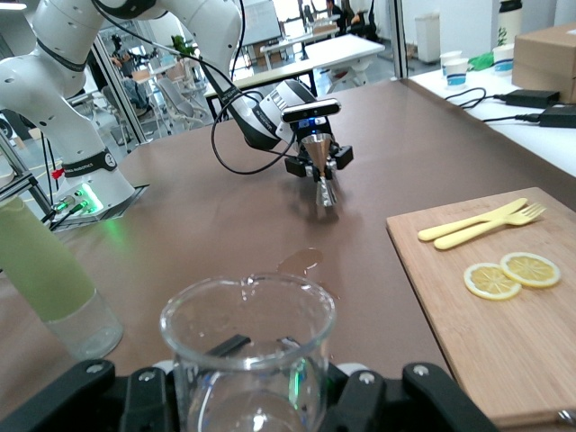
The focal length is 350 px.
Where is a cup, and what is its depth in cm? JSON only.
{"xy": [247, 337], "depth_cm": 14.0}
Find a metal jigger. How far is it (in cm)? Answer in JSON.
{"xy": [317, 143], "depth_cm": 56.3}
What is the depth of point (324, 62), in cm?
243.4
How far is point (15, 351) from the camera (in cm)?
52.8
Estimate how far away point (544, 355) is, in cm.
31.4
